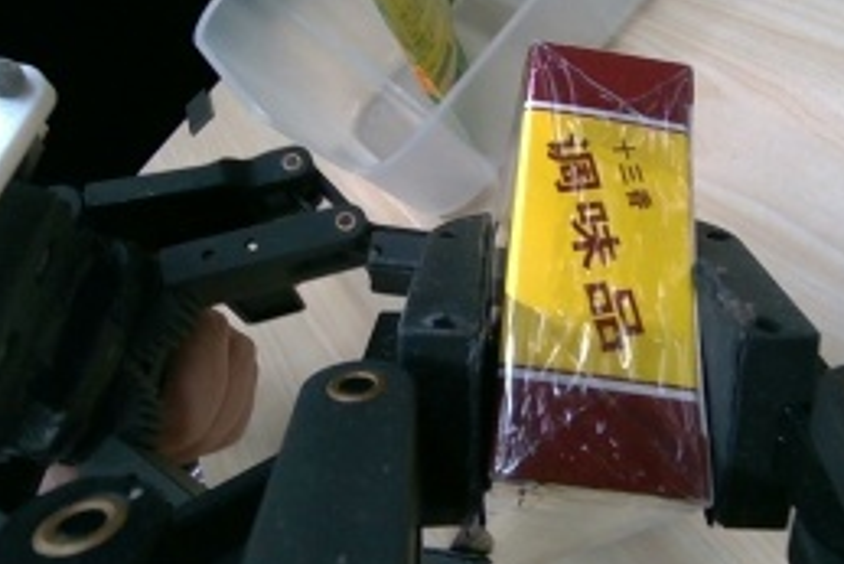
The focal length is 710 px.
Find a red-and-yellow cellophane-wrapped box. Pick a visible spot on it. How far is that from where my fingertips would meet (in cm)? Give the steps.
Where the fingertips would meet: pixel (560, 260), depth ≈ 11.2 cm
Red-and-yellow cellophane-wrapped box: pixel (604, 418), depth ≈ 7.6 cm
Forward = object depth - fingertip depth = 7.6 - 11.2 = -3.6 cm
Right of the fingertips ≈ 0.2 cm
Down from the fingertips ≈ 1.5 cm
Straight-line distance = √(forward² + right² + down²) = √((-3.6)² + 0.2² + 1.5²) = 3.9 cm
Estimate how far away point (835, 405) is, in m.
0.066
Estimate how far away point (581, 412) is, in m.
0.076
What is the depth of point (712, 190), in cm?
23.7
